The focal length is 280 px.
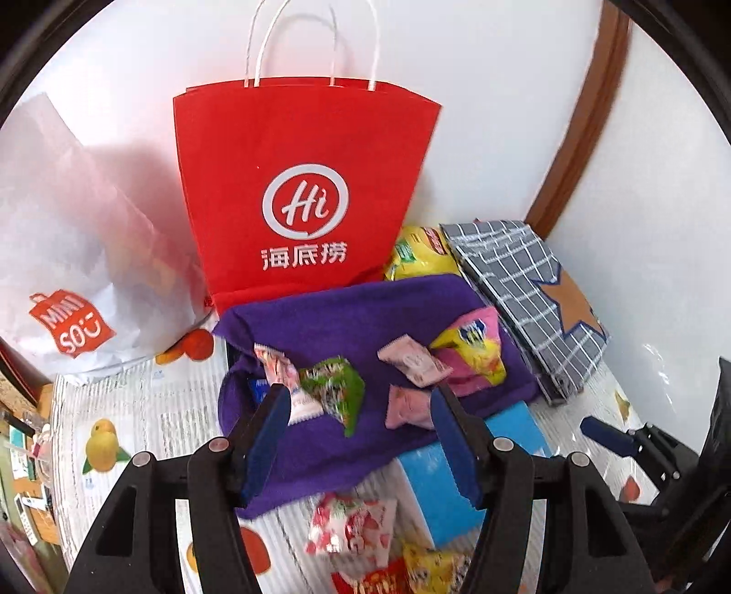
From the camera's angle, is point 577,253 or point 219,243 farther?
point 577,253

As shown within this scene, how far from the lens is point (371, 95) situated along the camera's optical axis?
17.4 cm

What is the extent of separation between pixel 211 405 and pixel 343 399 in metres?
0.144

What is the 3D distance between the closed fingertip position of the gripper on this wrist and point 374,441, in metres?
0.148

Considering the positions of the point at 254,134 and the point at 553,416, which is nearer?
the point at 254,134

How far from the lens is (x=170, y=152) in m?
0.217

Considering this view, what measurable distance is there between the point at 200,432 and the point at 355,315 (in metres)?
0.232

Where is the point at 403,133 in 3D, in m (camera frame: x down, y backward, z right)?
(-0.165, -0.211, 0.038)

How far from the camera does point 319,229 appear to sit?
0.902 feet

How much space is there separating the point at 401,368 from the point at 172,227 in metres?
0.331

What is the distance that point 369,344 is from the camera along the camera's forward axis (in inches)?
13.20

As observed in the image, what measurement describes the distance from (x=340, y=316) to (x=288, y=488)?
0.708ft

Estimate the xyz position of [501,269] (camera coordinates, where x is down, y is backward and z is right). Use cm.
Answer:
(-8.3, -43.6, 24.3)

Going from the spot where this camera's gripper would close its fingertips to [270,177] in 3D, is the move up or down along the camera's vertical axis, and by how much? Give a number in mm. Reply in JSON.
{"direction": "up", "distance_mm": 156}

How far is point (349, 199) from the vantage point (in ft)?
0.846

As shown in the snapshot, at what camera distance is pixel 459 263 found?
0.429 meters

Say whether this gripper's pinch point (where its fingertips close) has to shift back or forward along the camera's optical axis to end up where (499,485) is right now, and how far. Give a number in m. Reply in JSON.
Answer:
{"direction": "back", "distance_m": 0.072}

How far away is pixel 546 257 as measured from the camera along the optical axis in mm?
453

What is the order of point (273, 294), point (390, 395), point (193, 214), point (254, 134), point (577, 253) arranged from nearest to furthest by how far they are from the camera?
point (254, 134), point (193, 214), point (390, 395), point (273, 294), point (577, 253)

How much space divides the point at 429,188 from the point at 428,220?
6.7 cm

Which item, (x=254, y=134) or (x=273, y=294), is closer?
(x=254, y=134)

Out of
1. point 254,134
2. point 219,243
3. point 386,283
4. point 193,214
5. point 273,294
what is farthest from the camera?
point 386,283

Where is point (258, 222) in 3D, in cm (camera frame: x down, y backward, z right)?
(-9.1, -24.3, -9.7)

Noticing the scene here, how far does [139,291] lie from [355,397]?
23.2 centimetres

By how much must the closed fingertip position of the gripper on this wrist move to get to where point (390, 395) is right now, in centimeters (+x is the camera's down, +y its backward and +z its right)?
(4.7, -15.4, 3.1)

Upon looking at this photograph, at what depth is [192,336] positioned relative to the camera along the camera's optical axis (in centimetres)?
30.3

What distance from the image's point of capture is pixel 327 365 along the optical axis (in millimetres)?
277
